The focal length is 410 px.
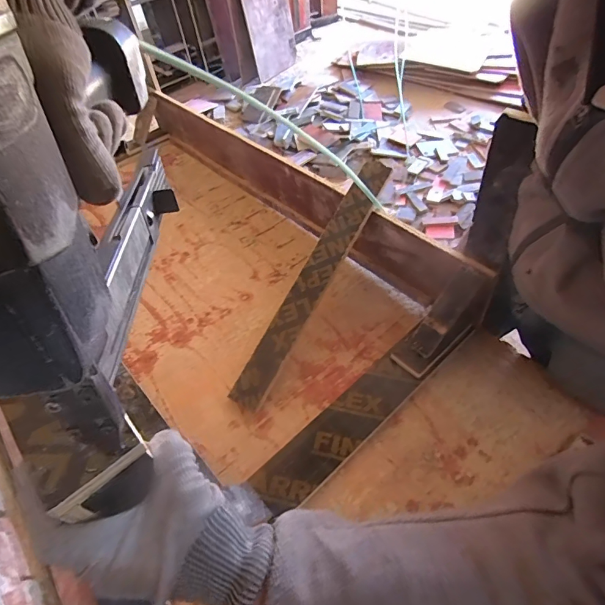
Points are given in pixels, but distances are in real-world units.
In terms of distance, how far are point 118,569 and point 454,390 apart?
581 millimetres

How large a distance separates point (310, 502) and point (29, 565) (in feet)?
1.343

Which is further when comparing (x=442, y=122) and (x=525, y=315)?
(x=442, y=122)

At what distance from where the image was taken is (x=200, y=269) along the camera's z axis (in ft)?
3.037

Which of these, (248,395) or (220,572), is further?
(248,395)

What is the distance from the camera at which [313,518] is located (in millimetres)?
306

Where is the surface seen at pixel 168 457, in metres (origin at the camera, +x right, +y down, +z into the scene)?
(-0.093, 0.107, 0.282)

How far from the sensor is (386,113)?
8.052 feet

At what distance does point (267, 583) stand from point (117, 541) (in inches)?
3.80

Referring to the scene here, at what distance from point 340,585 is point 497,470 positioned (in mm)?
442

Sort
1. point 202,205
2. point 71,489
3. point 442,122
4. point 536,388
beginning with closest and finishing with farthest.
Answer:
point 71,489 → point 536,388 → point 202,205 → point 442,122

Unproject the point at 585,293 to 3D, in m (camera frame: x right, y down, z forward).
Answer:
(0.296, -0.009, 0.426)

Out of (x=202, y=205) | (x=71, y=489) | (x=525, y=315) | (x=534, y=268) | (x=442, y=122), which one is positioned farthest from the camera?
(x=442, y=122)

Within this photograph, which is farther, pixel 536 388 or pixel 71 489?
pixel 536 388

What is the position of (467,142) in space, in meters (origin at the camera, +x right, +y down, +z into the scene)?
(0.889, -0.863, 2.195)

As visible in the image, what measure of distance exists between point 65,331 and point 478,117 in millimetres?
2662

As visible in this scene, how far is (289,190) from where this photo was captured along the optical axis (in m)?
0.955

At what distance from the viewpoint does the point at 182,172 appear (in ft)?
4.008

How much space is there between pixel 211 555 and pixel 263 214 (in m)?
0.867

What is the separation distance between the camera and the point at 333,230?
75.8cm

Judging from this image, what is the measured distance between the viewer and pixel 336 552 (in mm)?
270

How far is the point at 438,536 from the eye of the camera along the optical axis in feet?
0.913

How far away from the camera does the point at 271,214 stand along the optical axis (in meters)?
1.030
